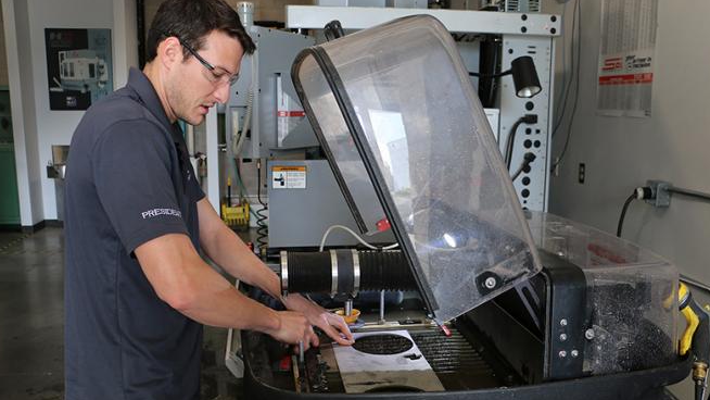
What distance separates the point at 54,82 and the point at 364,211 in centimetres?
509

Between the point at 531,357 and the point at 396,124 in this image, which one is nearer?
the point at 396,124

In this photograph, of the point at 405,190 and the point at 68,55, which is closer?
the point at 405,190

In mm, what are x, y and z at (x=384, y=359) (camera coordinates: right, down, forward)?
(55, 293, 1036)

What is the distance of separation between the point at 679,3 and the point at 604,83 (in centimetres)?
55

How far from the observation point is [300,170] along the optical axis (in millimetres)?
2209

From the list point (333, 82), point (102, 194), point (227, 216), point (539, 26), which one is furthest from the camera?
point (227, 216)

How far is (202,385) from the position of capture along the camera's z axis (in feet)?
7.95

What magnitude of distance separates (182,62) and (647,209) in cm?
190

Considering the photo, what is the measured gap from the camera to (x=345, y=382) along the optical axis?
0.95m

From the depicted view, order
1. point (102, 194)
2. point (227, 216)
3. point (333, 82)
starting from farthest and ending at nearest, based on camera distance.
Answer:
point (227, 216) > point (102, 194) > point (333, 82)

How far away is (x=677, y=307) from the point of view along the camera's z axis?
0.94m

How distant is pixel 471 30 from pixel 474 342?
1365mm

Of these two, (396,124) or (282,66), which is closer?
(396,124)

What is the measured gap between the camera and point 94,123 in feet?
2.96

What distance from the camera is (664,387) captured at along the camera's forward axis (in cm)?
95

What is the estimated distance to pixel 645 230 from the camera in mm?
2215

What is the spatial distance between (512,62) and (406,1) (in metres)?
0.51

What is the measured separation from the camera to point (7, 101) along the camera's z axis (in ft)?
17.3

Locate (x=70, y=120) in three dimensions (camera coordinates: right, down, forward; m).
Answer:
(-2.67, -0.75, 5.28)

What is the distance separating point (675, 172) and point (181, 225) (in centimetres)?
185

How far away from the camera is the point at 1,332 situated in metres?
3.03

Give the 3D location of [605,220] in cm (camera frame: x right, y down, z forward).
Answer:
(112, 9, 252)
